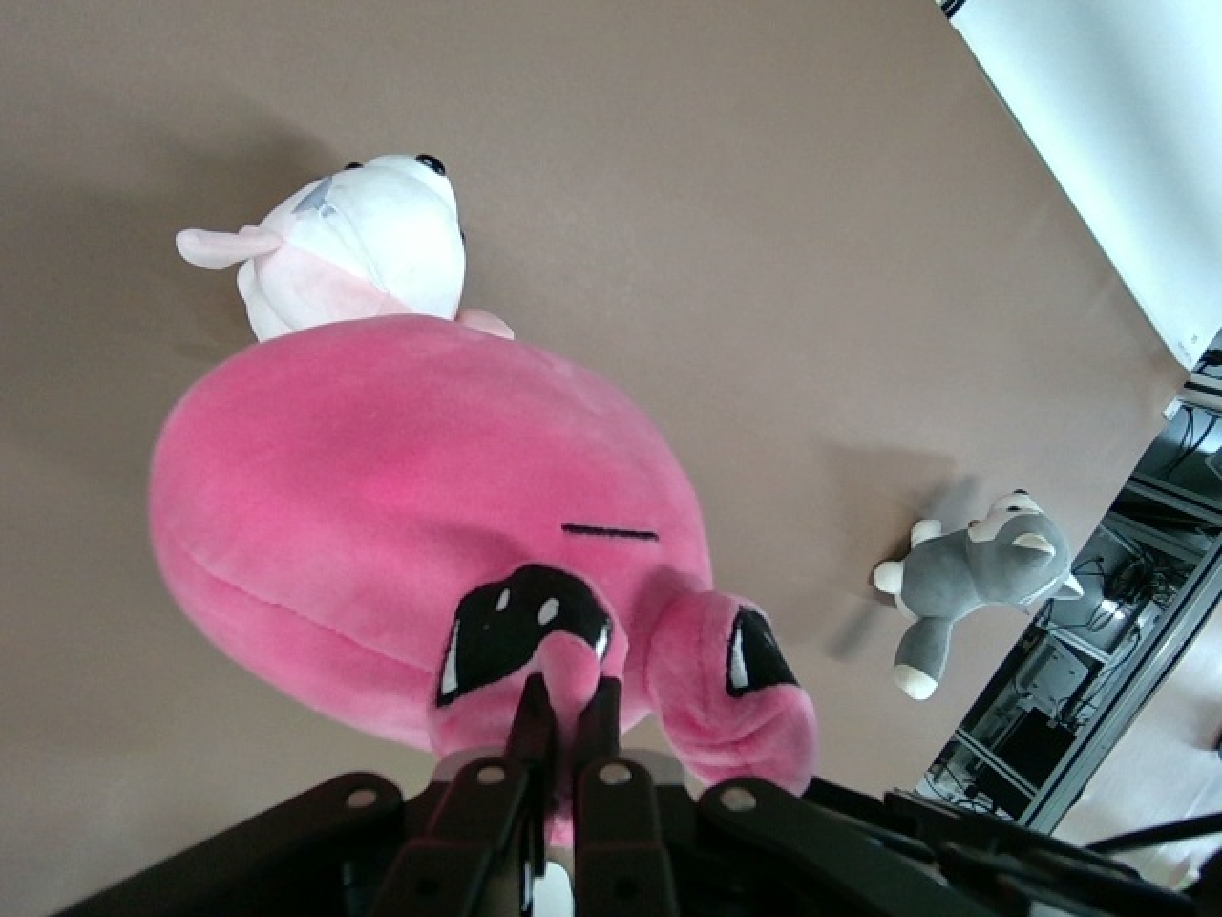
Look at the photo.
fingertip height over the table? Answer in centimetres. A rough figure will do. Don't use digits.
forty-two centimetres
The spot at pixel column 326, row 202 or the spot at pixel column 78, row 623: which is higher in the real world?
the spot at pixel column 326, row 202
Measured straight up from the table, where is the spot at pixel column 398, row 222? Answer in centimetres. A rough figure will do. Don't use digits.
fifteen centimetres
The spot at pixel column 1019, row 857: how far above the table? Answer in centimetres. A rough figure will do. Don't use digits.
forty-five centimetres
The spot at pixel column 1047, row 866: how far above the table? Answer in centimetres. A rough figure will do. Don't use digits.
forty-six centimetres
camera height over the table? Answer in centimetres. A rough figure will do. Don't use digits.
fifty-three centimetres
